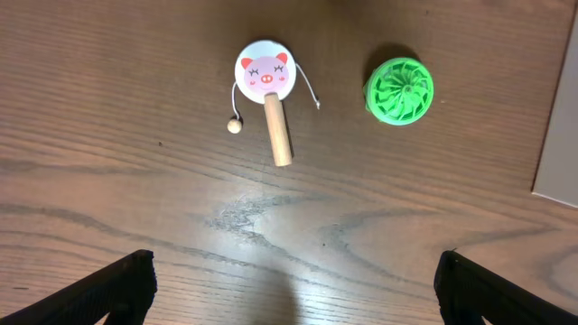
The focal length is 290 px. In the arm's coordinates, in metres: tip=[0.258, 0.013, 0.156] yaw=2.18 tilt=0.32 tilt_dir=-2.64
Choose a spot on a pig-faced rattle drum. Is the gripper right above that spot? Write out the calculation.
Pig-faced rattle drum: pixel (265, 71)
Spot straight below the gripper: (283, 175)
Offset right in the image: about -0.015 m
Offset up in the image: about 0.087 m
Image right, in the arm's axes = (cos(yaw), sin(yaw)) = (cos(2.18), sin(2.18)) = (-0.572, 0.820)
Image up, in the arm's axes = (-sin(yaw), cos(yaw)) = (-0.820, -0.572)
Move = offset right * image right + offset up * image up = -0.015 * (-0.572, 0.820) + 0.087 * (-0.820, -0.572) = (-0.063, -0.062) m
New position = tip + move = (0.258, 0.013) + (-0.063, -0.062) = (0.195, -0.049) m
Distance to move = sqrt((-0.063)^2 + (-0.062)^2) = 0.088 m
Lined up (within 0.02 m)? 0.088 >= 0.02, so no
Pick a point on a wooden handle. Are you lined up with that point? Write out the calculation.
Wooden handle: pixel (274, 108)
Spot straight below the gripper: (283, 175)
Offset right in the image: about -0.008 m
Offset up in the image: about 0.058 m
Image right, in the arm's axes = (cos(yaw), sin(yaw)) = (cos(2.18), sin(2.18)) = (-0.572, 0.820)
Image up, in the arm's axes = (-sin(yaw), cos(yaw)) = (-0.820, -0.572)
Move = offset right * image right + offset up * image up = -0.008 * (-0.572, 0.820) + 0.058 * (-0.820, -0.572) = (-0.043, -0.040) m
New position = tip + move = (0.258, 0.013) + (-0.043, -0.040) = (0.215, -0.027) m
Distance to move = sqrt((-0.043)^2 + (-0.040)^2) = 0.059 m
Lined up (within 0.02 m)? 0.059 >= 0.02, so no
